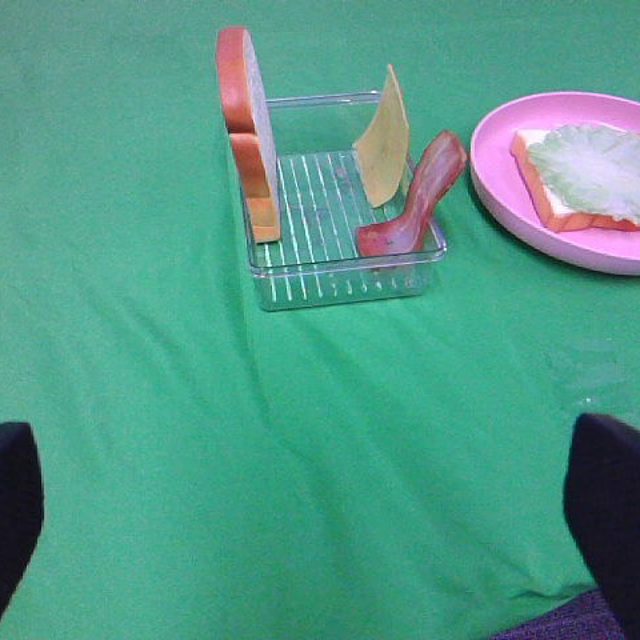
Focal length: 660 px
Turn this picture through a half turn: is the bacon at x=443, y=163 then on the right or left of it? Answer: Left.
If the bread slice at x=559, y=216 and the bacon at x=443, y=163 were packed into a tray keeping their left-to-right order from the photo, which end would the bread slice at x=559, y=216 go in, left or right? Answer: Right.
